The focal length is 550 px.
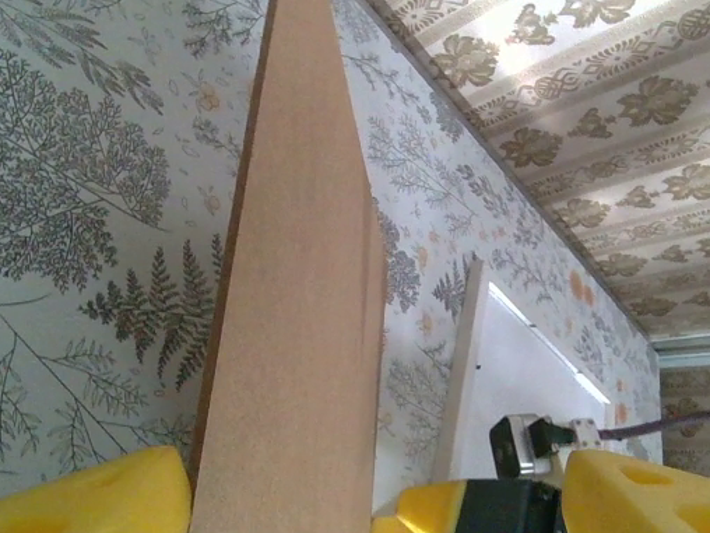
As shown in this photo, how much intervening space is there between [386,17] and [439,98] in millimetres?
91

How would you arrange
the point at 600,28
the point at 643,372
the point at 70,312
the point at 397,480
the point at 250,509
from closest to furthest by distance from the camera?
the point at 250,509
the point at 70,312
the point at 397,480
the point at 600,28
the point at 643,372

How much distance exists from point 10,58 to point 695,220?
725 mm

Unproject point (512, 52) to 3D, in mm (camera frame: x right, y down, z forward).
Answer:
(153, -208, 528)

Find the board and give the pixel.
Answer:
[291, 360]

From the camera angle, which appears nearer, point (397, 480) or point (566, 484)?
point (566, 484)

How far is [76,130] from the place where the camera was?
274mm

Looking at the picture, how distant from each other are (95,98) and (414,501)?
269mm

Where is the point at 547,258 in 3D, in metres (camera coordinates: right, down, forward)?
(0.234, -0.010, 0.658)

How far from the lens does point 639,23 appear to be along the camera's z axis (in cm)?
47.6

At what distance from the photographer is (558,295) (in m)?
0.662

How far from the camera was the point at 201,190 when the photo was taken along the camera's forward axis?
32.1 centimetres

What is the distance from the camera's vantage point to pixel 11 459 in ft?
0.747

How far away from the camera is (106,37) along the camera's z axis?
0.296 m

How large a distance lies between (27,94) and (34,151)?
28 millimetres

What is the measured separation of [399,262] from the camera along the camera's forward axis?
0.444 m

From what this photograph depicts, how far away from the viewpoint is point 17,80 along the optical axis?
259mm
